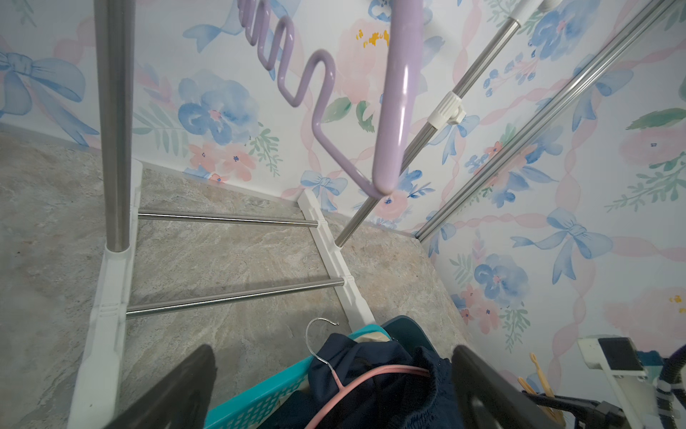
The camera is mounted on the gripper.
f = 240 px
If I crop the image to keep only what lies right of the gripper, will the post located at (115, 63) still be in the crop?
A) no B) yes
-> A) no
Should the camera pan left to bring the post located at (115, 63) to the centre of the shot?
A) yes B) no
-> A) yes
